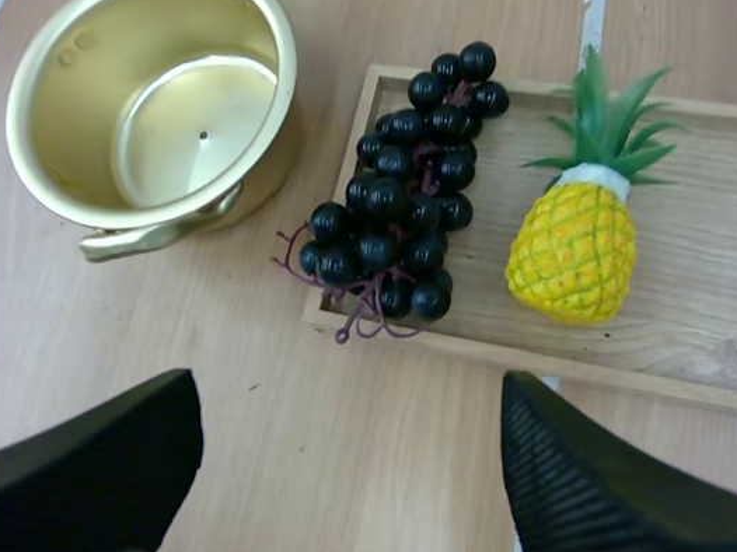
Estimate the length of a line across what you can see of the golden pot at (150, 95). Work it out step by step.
Physical span ≈ 15.8 cm
Opposite edges: (35, 39), (289, 164)
Span in the image = sqrt((289 - 35)^2 + (164 - 39)^2) = 283 px
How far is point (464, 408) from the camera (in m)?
0.289
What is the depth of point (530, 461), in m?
0.094
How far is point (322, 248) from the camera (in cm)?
27.1
